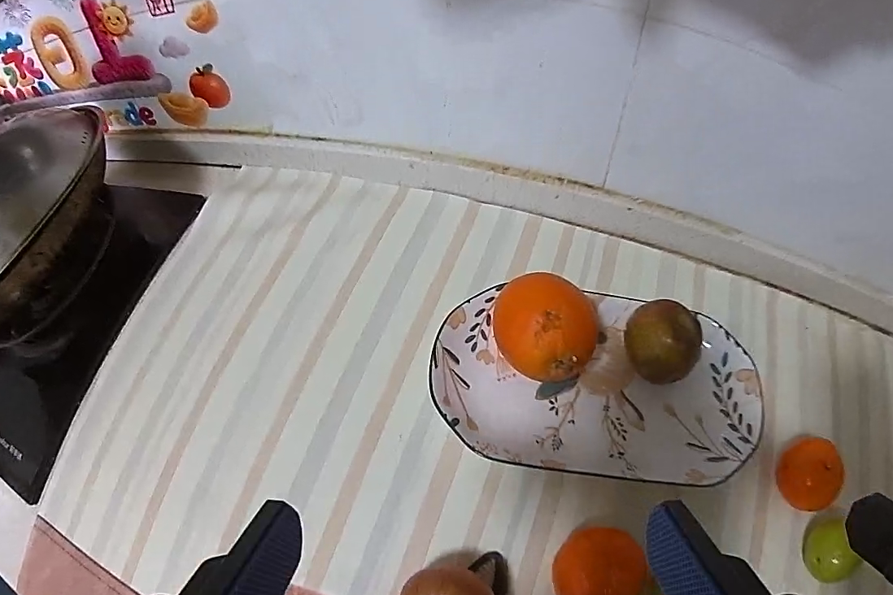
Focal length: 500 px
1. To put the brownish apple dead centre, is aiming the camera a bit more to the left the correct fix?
no
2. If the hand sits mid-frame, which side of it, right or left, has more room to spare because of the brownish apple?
left
